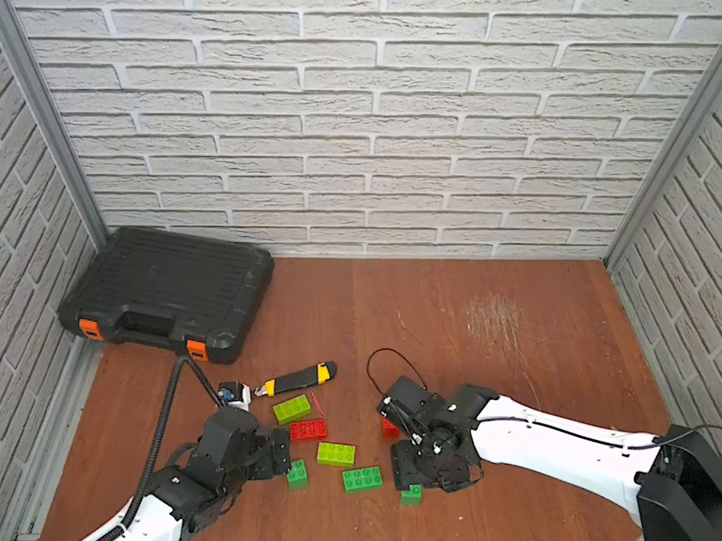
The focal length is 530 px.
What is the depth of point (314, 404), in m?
0.987
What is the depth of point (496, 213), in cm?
118.6
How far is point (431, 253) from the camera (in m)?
1.261
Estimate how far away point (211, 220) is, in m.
1.196
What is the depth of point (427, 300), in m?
1.158
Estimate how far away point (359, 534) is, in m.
0.847
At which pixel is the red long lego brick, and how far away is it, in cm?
(299, 430), 94.0 cm
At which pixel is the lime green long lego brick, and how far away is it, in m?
(291, 409), 0.969 m
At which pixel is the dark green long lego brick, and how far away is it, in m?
(360, 481), 0.886 m
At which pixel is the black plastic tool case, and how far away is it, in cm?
(203, 298), 105.7 cm
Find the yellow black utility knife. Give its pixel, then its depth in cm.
(321, 372), 102.3 cm
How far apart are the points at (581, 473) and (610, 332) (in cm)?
70.2
